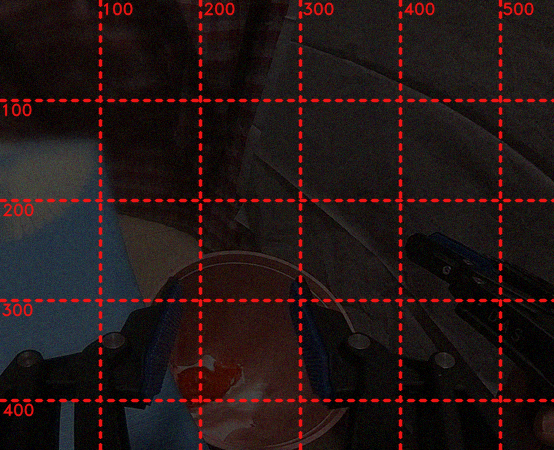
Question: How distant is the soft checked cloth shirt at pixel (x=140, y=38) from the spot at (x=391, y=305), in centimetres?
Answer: 59.5 cm.

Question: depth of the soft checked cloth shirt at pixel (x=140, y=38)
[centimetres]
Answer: 43.6 cm.

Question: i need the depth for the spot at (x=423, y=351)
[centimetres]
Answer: 29.3 cm.

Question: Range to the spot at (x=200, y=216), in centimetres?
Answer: 68.6 cm.

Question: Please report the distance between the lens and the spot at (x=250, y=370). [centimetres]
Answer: 47.8 cm.

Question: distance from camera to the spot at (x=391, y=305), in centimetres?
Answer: 32.9 cm.

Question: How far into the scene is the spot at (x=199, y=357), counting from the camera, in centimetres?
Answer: 48.5 cm.

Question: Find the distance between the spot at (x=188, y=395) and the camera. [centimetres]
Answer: 40.0 cm.

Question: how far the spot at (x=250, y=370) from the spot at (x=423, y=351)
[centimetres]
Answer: 30.1 cm.

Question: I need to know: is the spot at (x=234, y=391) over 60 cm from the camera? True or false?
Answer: False.

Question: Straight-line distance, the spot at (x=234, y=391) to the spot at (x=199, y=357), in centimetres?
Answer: 8.9 cm.

